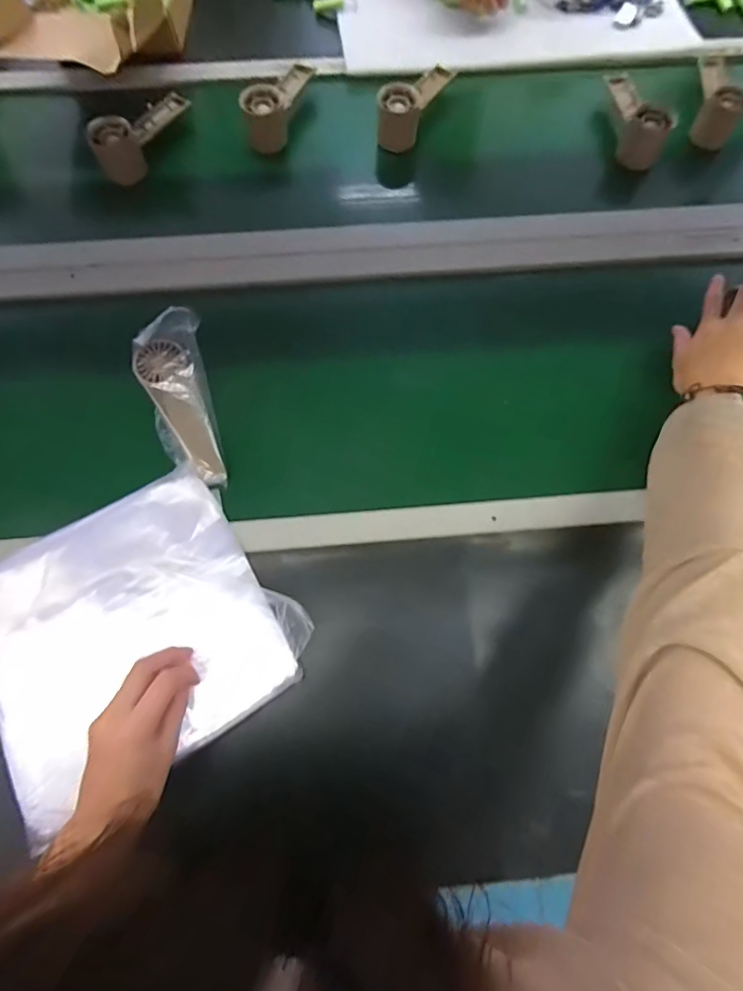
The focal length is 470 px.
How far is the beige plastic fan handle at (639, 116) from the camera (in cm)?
67.4
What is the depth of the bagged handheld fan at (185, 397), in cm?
50.1
